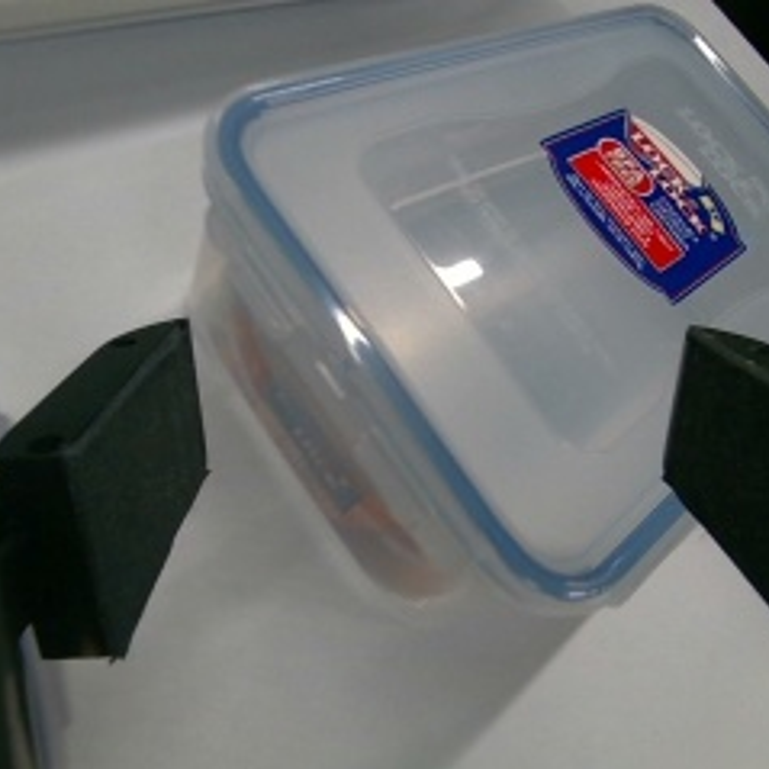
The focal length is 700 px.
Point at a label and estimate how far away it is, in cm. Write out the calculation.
Position in the image: (645, 201)
Endpoints: (586, 124), (707, 278)
Size in pixels = √((707 − 586)² + (278 − 124)²) = 196 px
True size ≈ 5.1 cm
Distance from the camera = focal length × true size ÷ size in pixels = 700 × 5.1 ÷ 196 = 18.2 cm
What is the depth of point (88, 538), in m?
0.07
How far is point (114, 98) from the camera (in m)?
0.21
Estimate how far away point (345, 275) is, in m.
0.14
